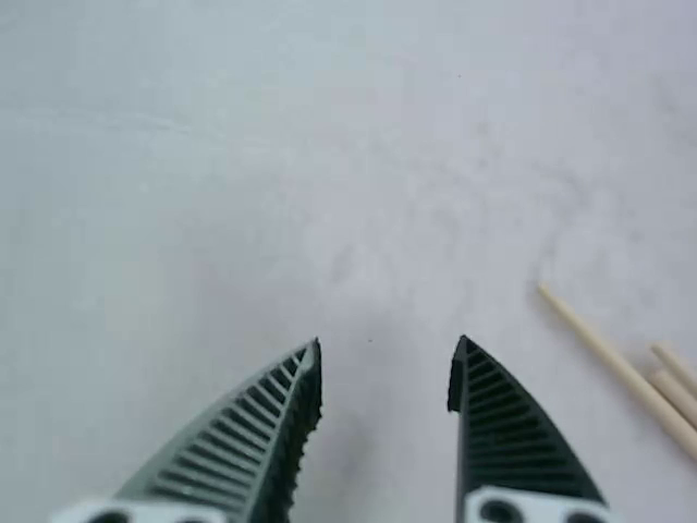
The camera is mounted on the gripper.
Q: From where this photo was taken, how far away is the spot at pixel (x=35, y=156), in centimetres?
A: I'd estimate 23.2 centimetres.
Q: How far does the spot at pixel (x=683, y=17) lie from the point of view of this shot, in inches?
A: Roughly 7.8 inches.
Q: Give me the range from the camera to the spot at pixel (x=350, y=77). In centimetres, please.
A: Approximately 21.7 centimetres.
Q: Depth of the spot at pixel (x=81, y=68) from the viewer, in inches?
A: Around 9.6 inches.
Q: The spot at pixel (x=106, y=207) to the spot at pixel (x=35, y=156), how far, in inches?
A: Roughly 2.0 inches.
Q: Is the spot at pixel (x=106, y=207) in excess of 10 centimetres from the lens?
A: yes
